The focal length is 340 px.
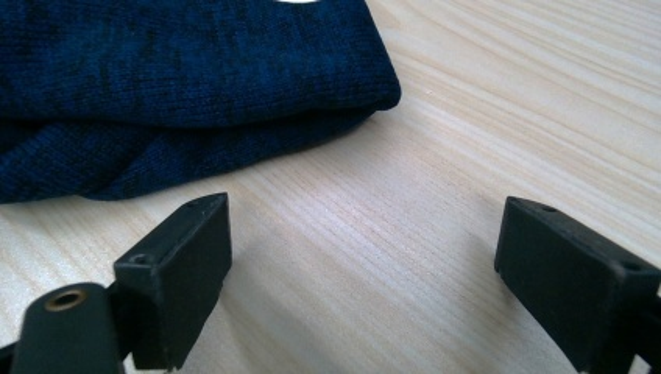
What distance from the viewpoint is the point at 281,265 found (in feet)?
0.341

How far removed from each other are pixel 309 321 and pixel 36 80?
0.360 ft

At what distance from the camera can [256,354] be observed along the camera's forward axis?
0.303 ft

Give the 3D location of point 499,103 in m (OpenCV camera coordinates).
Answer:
(0.068, -0.033, 0.134)

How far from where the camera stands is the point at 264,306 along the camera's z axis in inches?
3.87

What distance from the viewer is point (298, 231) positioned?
0.109 m

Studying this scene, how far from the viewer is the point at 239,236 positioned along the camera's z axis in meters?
0.109

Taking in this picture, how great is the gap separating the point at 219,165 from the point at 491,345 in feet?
0.333

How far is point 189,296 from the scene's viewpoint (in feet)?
0.217

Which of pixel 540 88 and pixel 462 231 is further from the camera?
pixel 540 88

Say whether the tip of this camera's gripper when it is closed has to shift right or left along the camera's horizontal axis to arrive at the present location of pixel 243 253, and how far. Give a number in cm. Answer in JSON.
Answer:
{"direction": "left", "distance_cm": 3.6}

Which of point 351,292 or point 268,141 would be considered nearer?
point 351,292

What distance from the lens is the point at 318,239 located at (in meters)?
0.108

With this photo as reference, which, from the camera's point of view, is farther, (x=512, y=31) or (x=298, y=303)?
(x=512, y=31)

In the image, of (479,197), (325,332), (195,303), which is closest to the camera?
(195,303)

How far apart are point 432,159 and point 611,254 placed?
67 millimetres

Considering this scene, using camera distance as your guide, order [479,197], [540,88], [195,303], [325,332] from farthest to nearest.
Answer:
[540,88]
[479,197]
[325,332]
[195,303]

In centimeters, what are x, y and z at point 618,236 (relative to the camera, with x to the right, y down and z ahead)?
(9.2, 1.6, 10.8)

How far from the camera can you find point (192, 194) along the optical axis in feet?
0.381

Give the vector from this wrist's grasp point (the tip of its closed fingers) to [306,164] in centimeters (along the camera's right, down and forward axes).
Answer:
(-1.7, -1.4, 0.8)

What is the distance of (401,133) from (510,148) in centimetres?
4.0

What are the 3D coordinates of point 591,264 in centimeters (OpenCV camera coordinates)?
(4.7, 1.4, 6.1)

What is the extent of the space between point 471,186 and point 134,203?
0.377 ft

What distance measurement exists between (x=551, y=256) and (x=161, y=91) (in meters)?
0.114

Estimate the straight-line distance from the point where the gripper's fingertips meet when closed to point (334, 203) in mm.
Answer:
8

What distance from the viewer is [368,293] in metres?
0.100

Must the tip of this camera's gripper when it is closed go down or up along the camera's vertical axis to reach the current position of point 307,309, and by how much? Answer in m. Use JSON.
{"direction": "down", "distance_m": 0.029}
